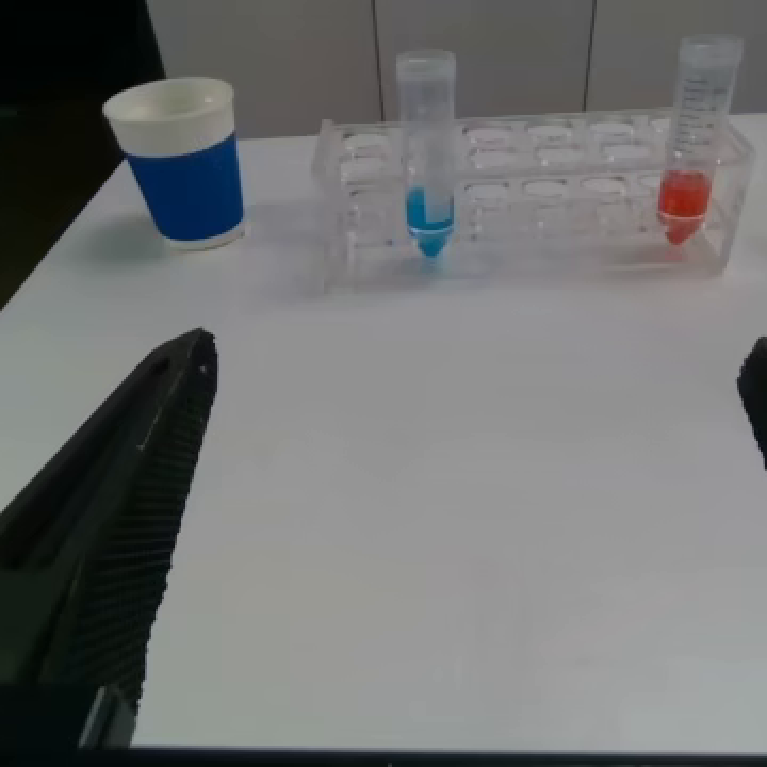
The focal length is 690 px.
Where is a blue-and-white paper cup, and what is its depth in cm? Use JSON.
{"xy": [173, 120], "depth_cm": 39.5}
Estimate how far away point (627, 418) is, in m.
0.32
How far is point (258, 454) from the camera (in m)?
0.32
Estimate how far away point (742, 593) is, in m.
0.25
